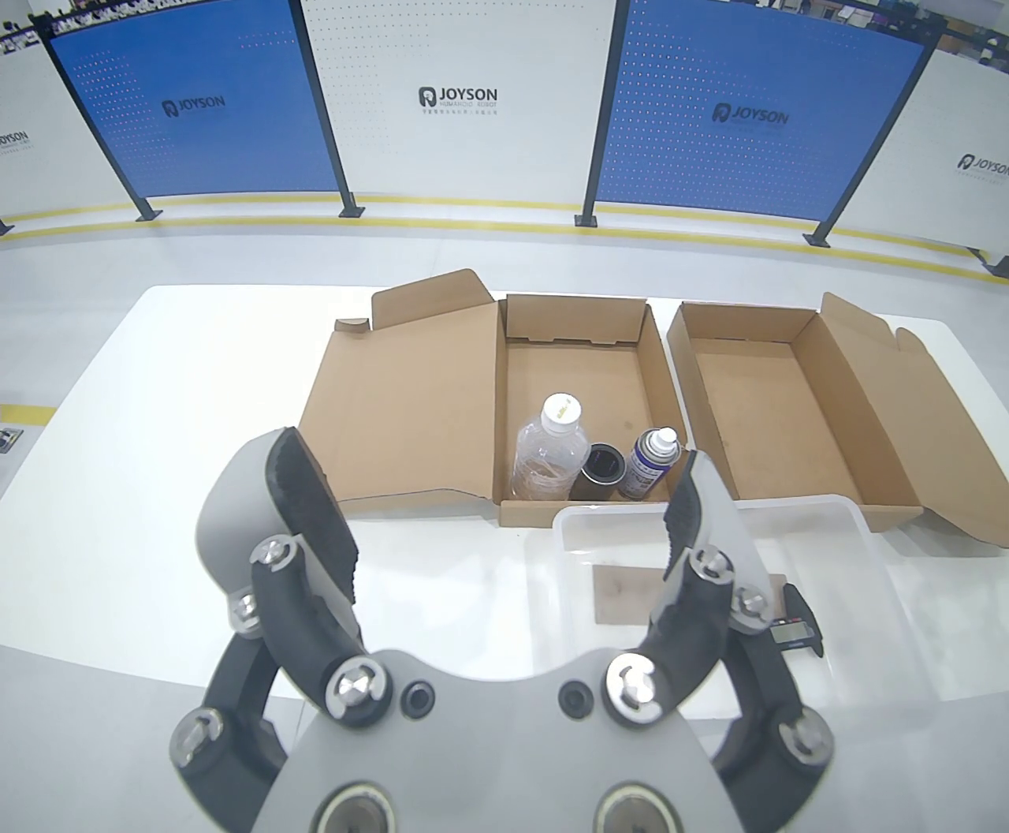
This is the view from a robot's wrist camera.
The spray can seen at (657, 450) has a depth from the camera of 0.370 m.
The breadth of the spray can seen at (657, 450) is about 0.041 m.
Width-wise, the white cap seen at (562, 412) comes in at 0.031 m.
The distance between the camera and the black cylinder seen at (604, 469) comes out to 0.411 m.
